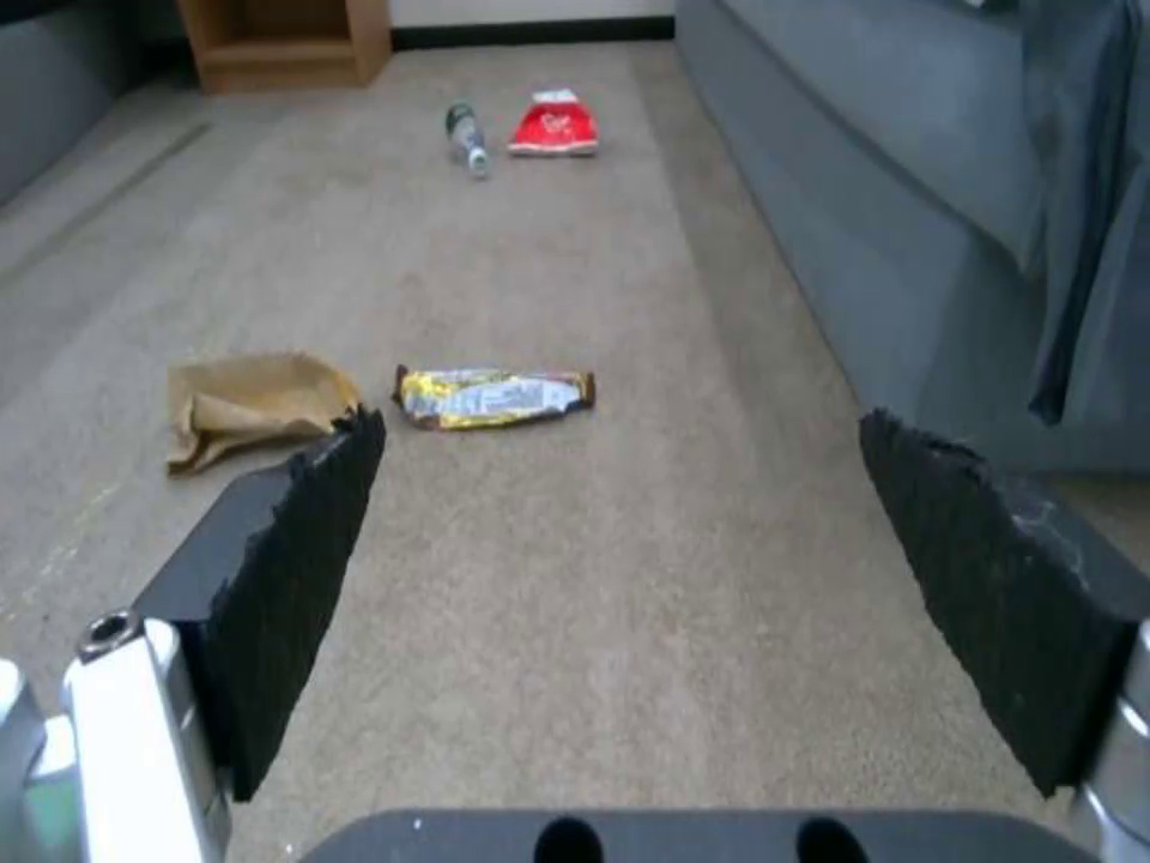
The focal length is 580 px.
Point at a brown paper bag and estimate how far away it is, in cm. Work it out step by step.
Position in the image: (246, 400)
Edges: (169, 423), (350, 381)
Size in the image = √((350 − 169)² + (423 − 381)²) = 186 px
Actual size ≈ 16.1 cm
Depth = focal length × actual size ÷ size in the image = 580 × 16.1 ÷ 186 = 50.2 cm
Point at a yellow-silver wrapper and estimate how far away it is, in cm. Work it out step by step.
Position in the image: (494, 397)
Edges: (394, 398), (594, 401)
Size in the image = √((594 − 394)² + (401 − 398)²) = 200 px
Actual size ≈ 20.0 cm
Depth = focal length × actual size ÷ size in the image = 580 × 20.0 ÷ 200 = 58.0 cm
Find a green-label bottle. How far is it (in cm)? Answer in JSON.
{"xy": [465, 136], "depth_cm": 100.4}
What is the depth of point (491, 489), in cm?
51.1
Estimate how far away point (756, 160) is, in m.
0.87
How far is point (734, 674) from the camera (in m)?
0.39
